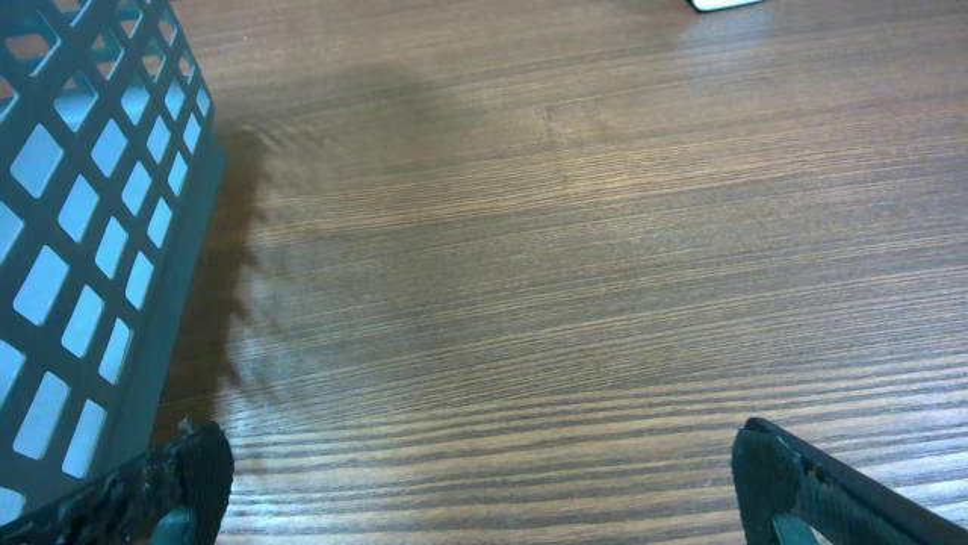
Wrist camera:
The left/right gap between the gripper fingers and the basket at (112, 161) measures sixteen centimetres to the left.
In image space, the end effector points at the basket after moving up.
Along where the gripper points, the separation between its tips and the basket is fourteen centimetres.
